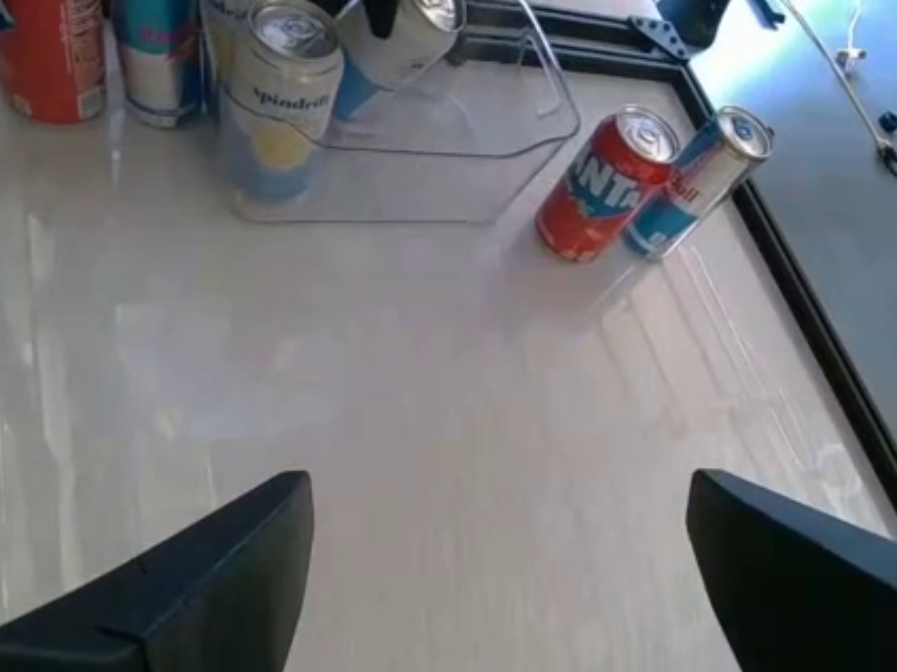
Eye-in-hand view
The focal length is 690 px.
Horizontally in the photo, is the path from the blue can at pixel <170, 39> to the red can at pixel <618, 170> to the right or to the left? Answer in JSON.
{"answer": "right"}

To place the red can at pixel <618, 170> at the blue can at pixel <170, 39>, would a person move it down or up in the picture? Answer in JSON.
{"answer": "up"}

